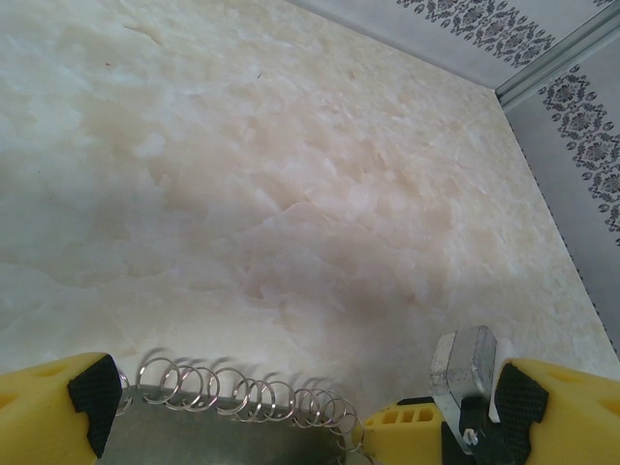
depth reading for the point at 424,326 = 33 cm
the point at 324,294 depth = 29 cm
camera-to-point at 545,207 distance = 59 cm
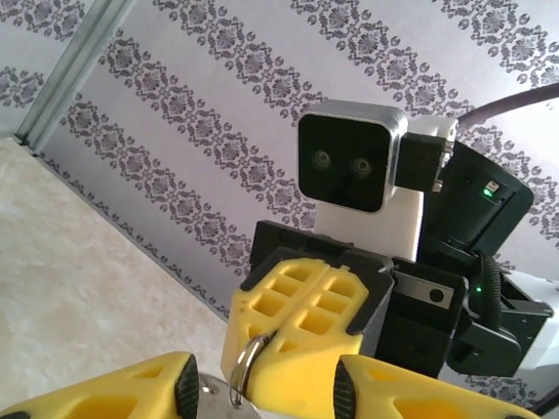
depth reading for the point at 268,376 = 12 cm
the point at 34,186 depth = 58 cm
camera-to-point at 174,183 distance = 72 cm
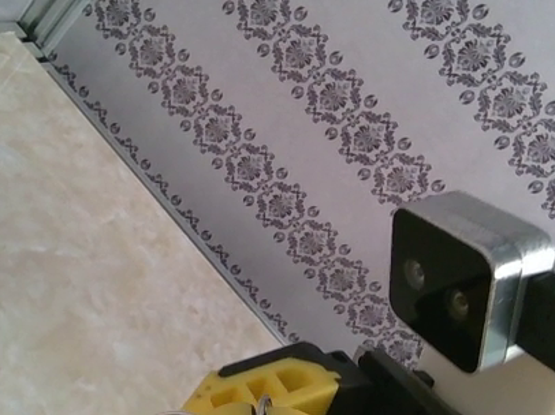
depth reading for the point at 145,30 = 64 cm
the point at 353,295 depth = 67 cm
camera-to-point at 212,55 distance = 62 cm
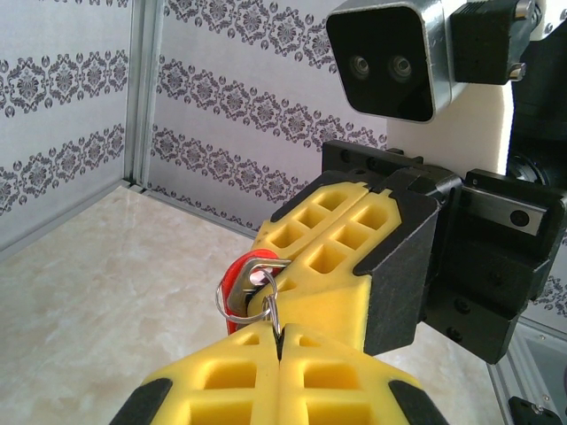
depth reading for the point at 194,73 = 62 cm
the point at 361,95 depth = 14 cm
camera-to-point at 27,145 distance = 48 cm
